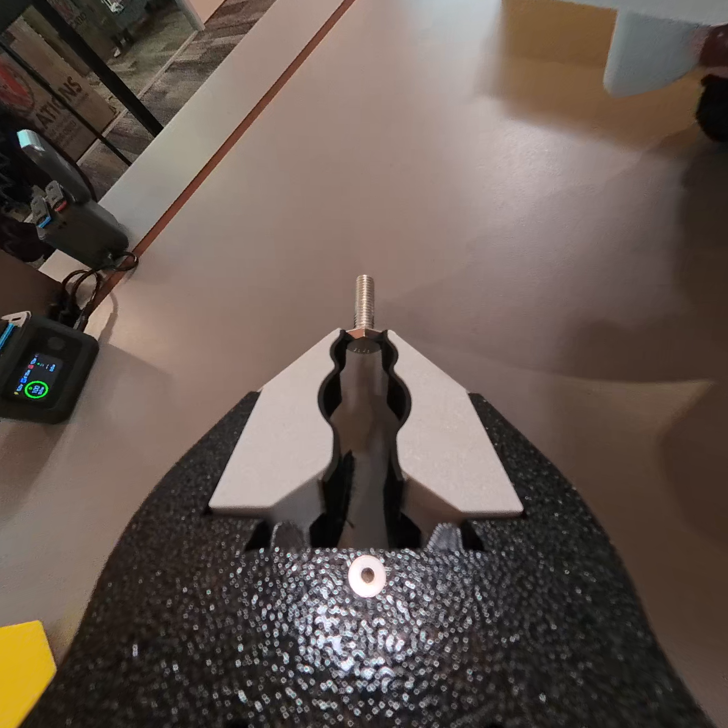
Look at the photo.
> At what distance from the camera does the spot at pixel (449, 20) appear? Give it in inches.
10.1
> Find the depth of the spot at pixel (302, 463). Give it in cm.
7.3
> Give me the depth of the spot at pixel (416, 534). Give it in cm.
12.6
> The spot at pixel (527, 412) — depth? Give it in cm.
12.8
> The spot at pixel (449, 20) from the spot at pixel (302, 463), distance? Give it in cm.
37.2
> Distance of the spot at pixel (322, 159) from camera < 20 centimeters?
No
